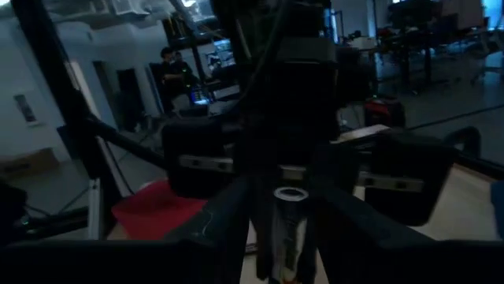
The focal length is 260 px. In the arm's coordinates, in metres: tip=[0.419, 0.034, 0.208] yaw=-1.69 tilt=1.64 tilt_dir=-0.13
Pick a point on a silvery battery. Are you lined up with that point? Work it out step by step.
Silvery battery: at (287, 215)
Spot straight below the gripper: (284, 212)
Error right in the image ≈ 0.001 m
Error up in the image ≈ -0.006 m
Image right, in the arm's axes = (cos(yaw), sin(yaw)) = (cos(-1.69), sin(-1.69)) = (-0.119, -0.993)
Image up, in the arm's axes = (-sin(yaw), cos(yaw)) = (0.993, -0.119)
Move = error right × image right + error up × image up = 0.001 × (-0.119, -0.993) + (-0.006) × (0.993, -0.119) = (-0.006, 0.000) m
Goal = tip + move = (0.419, 0.034) + (-0.006, 0.000) = (0.413, 0.034) m
Length of the move = √((-0.006)² + 0.000²) = 0.006 m
Lined up (within 0.02 m)? 0.006 < 0.02, so yes
